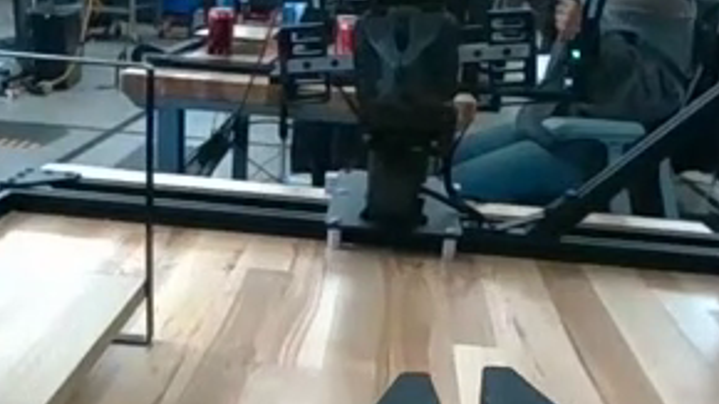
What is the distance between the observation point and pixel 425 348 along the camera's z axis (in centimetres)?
56.1

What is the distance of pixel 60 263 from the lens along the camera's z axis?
2.167 feet

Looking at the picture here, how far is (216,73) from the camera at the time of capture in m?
1.853

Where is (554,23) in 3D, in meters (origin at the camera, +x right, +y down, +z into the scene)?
(0.466, -0.423, 1.959)

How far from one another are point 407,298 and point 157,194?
0.321 meters

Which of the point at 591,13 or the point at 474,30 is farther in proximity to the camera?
the point at 591,13

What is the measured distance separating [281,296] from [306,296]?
0.020m

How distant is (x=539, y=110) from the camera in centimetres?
206.7

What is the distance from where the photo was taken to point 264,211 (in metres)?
0.794

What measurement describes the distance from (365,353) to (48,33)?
17.379 ft

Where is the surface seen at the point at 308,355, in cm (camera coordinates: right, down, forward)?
(-3.4, 10.4, 53.4)

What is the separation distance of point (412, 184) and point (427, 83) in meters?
0.189

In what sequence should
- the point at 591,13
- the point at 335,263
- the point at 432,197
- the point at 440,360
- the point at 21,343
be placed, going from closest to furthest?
the point at 21,343 → the point at 440,360 → the point at 335,263 → the point at 432,197 → the point at 591,13

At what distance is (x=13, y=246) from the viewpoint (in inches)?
27.13

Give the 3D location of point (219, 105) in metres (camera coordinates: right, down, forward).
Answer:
(-0.308, -0.209, 1.799)

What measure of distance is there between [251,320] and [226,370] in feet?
0.257

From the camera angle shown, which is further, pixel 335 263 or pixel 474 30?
pixel 335 263

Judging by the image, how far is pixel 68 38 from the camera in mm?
5303

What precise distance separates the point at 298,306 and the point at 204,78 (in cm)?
128.5

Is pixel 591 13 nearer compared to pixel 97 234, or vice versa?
pixel 97 234

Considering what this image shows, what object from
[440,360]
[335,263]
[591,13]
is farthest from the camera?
[591,13]

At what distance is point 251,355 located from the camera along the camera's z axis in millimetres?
528

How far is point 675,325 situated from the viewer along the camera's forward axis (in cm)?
63.6
